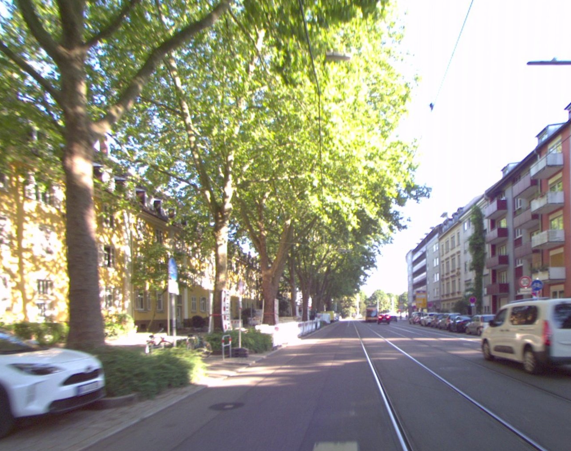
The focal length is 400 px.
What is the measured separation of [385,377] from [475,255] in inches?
1610

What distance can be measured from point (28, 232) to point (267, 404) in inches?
846

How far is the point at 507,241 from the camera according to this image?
38928mm

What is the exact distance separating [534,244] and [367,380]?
26.6 metres

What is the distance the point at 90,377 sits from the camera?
6.17m

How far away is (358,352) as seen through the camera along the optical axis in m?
15.8

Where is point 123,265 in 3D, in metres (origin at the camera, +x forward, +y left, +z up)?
(32.50, 11.83, -3.30)

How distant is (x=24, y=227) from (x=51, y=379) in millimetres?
21099

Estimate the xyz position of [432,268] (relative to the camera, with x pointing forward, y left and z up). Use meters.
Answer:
(73.29, -28.14, -7.80)

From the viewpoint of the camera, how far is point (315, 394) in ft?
26.0

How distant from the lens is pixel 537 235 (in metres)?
28.9

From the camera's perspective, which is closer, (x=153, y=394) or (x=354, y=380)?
(x=153, y=394)

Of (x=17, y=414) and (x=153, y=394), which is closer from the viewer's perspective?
(x=17, y=414)

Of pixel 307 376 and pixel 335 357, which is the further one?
pixel 335 357

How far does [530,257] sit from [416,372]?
29085 mm

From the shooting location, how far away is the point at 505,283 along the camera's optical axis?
37.3 m

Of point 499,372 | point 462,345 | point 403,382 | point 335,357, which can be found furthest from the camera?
point 462,345

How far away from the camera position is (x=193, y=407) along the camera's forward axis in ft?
24.7

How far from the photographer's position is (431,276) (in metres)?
75.1

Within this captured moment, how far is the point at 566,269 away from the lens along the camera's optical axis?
2622cm

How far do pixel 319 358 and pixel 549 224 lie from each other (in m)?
25.1

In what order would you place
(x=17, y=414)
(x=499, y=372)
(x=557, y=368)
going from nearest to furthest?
(x=17, y=414) < (x=557, y=368) < (x=499, y=372)

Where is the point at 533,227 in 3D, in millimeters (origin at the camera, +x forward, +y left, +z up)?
(33056, -21662, 19)
